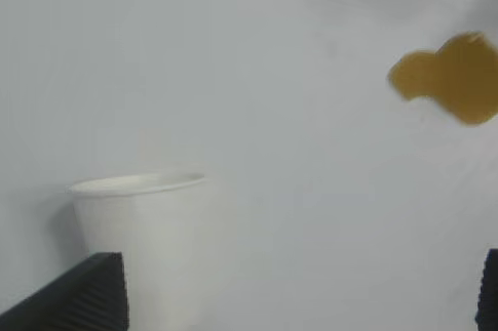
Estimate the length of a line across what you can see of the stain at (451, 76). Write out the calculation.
Physical size: about 5.2 cm
Opposite edges: (441, 47), (469, 124)
Size in the image = sqrt((469 - 441)^2 + (124 - 47)^2) = 82 px
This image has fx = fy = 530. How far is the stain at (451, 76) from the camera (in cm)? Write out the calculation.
Depth = focal length * physical size / size in the image = 530 * 5.2 / 82 = 33.6 cm
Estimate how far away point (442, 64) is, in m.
0.331
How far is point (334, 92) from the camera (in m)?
0.333
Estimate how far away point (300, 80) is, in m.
0.331
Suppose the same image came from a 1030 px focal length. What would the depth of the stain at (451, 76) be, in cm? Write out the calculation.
Depth = focal length * physical size / size in the image = 1030 * 5.2 / 82 = 65.3 cm
